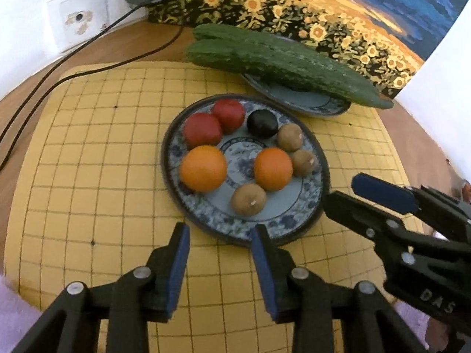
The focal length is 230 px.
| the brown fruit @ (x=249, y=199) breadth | 2.4 cm |
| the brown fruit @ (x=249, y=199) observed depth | 15.5 cm |
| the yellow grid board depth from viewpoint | 15.6 cm |
